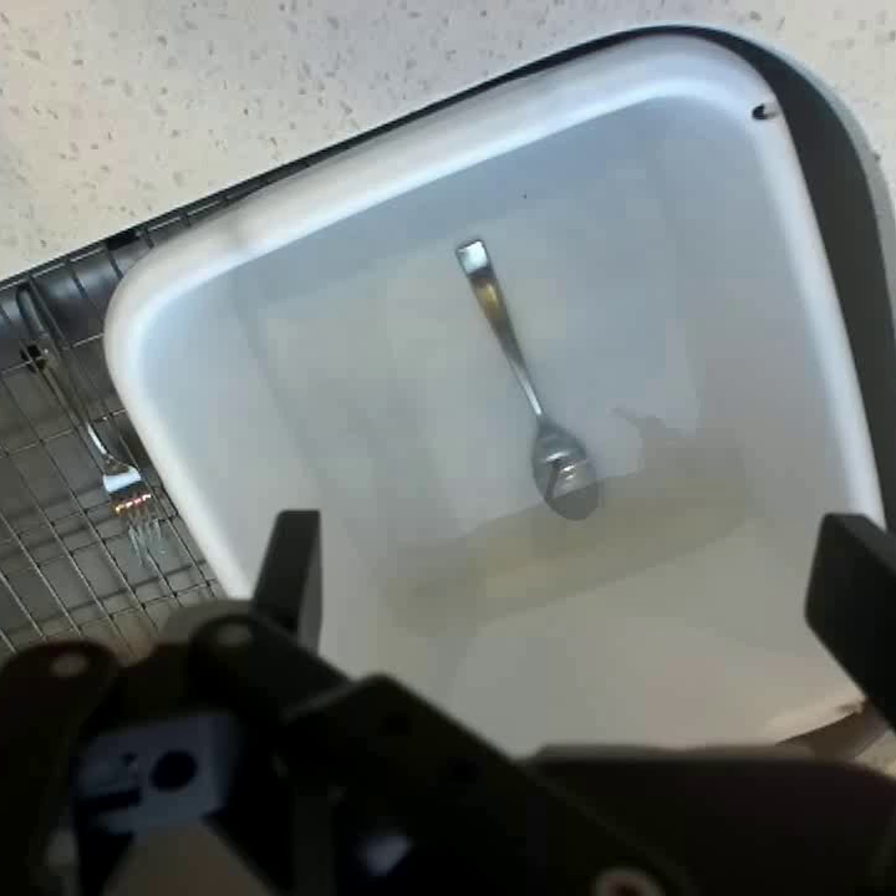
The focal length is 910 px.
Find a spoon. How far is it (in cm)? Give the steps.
Position in the image: (561, 462)
Edge pixels: (455, 255), (585, 517)
Apparent size = sqrt((585 - 455)^2 + (517 - 255)^2) = 292 px
Real size ≈ 20.0 cm
Distance = focal length * real size / apparent size = 910 * 20.0 / 292 = 62.3 cm
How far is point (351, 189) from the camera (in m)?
0.36
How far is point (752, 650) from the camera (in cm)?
53.7
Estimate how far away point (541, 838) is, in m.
0.07
